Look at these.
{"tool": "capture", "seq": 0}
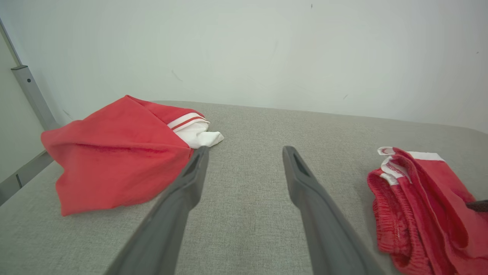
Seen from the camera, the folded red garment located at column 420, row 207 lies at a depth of 17 centimetres.
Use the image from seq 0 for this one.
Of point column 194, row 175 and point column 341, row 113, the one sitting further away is point column 341, row 113.
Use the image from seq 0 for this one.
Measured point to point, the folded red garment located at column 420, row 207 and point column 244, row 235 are 17 centimetres apart.
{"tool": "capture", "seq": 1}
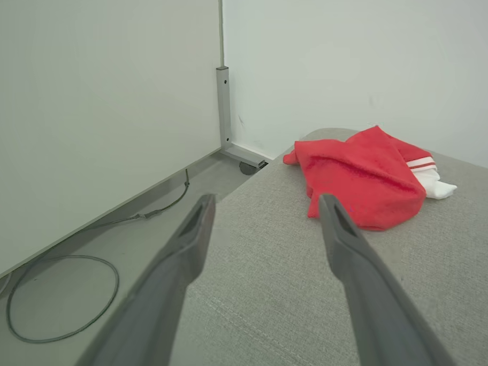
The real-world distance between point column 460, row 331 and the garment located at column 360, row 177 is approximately 17 centimetres.
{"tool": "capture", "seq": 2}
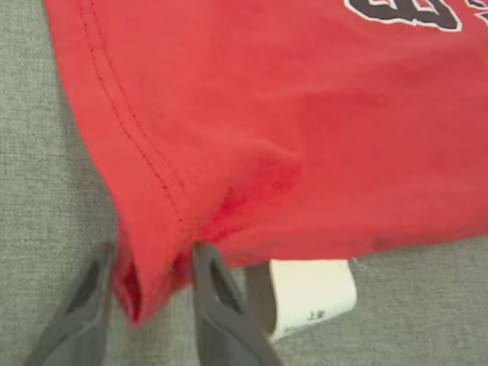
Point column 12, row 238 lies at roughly 10 centimetres from the camera.
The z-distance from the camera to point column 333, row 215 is 14 centimetres.
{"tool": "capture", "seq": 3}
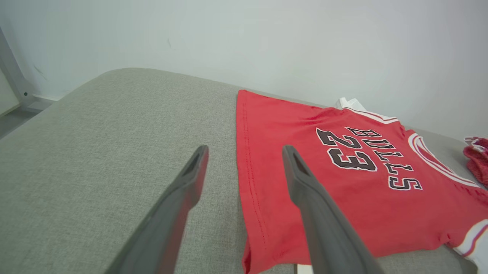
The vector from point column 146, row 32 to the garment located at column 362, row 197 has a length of 61 centimetres.
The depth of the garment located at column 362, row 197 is 22 centimetres.
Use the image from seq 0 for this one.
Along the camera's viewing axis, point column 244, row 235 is 19 centimetres out.
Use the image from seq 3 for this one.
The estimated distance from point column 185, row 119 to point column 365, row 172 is 27 centimetres.
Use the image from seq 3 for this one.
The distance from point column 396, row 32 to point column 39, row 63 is 106 centimetres.
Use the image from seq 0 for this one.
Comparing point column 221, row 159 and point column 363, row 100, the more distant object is point column 363, row 100.
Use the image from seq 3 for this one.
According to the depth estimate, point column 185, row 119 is 27 centimetres from the camera.
